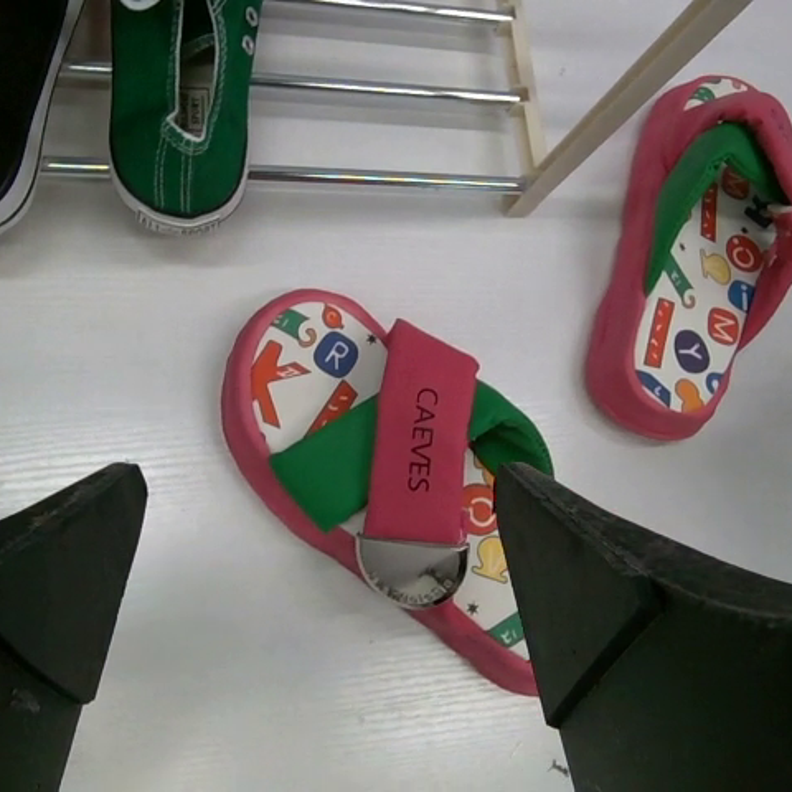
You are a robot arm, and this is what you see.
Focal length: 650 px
**Question:** Swinging the camera right or left would put the soft green sneaker seen at [182, 56] farther from the centre of view. Which is it?
1. right
2. left
**Answer:** 1. right

**Question:** Pick the item nearer the photo's right edge: the flip-flop seen at [365, 433] or the soft green sneaker seen at [182, 56]?
1. the flip-flop
2. the soft green sneaker
**Answer:** 1. the flip-flop

**Question:** If the image is read out row by row starting from the top, is the soft green sneaker seen at [182, 56] reached after the flip-flop seen at [365, 433]?
1. yes
2. no
**Answer:** 2. no

